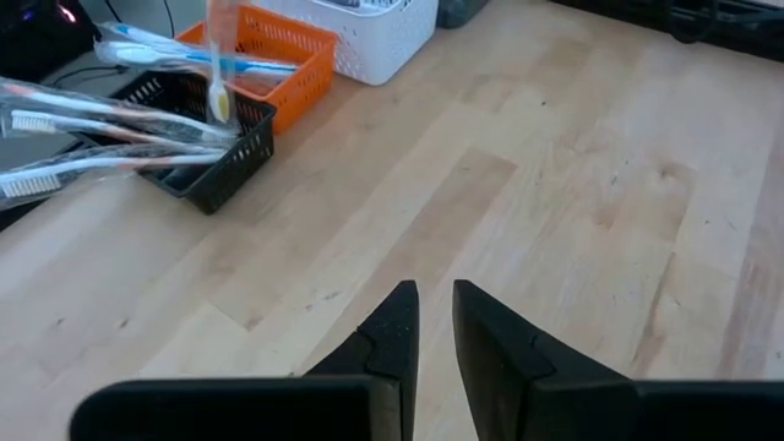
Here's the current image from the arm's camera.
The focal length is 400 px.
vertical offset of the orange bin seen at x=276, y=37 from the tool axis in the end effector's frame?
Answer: up 0.101 metres
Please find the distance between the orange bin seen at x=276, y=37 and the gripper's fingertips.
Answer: 0.421 metres
